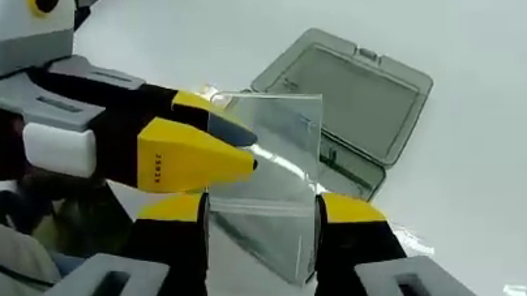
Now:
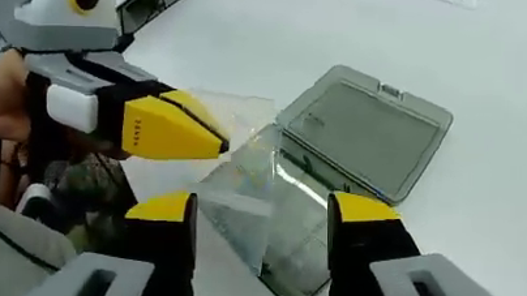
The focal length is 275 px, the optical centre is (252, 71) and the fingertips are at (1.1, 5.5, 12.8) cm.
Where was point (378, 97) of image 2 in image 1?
[355, 61]
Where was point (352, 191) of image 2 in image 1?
[338, 160]
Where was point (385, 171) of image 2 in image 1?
[370, 134]
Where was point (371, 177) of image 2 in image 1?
[356, 140]
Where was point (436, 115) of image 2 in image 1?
[415, 80]
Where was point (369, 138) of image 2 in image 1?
[350, 102]
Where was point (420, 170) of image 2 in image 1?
[406, 134]
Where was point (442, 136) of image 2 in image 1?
[424, 100]
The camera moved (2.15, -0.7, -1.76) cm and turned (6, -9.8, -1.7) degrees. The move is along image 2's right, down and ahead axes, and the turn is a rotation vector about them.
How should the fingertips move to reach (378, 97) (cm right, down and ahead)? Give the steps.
Same point in image 1: (355, 61)
Lens distortion: too large to triangulate
Depth by eye ≈ 29.2 cm
Right of the camera ≈ 14.5 cm
Down from the camera ≈ 2.9 cm
From the fingertips = (right, down, depth) − fingertips = (14.5, 2.9, 29.2) − (1.1, 5.5, 12.8) = (13.4, -2.6, 16.4) cm
Between the fingers? no
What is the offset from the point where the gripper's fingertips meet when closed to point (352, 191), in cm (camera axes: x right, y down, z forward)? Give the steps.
Same point in image 1: (338, 160)
Lens distortion: too large to triangulate
Depth by eye ≈ 22.6 cm
Right of the camera ≈ 9.3 cm
Down from the camera ≈ 11.1 cm
From the fingertips = (right, down, depth) − fingertips = (9.3, 11.1, 22.6) − (1.1, 5.5, 12.8) = (8.2, 5.6, 9.8) cm
Between the fingers? no
